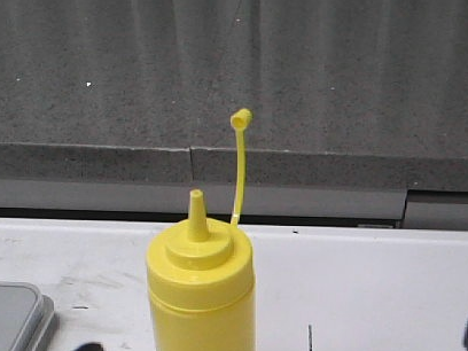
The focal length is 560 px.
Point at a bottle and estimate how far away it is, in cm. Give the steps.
Position in the image: (201, 257)
Edge pixels: (149, 286), (254, 284)
Span in the image = sqrt((254 - 149)**2 + (286 - 284)**2) = 105 px
Physical span ~ 5.8 cm
Depth = focal length * physical span / span in the image = 560 * 5.8 / 105 = 30.9 cm
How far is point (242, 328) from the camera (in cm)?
32.9
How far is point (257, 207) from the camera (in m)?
0.607
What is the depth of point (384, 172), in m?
0.561
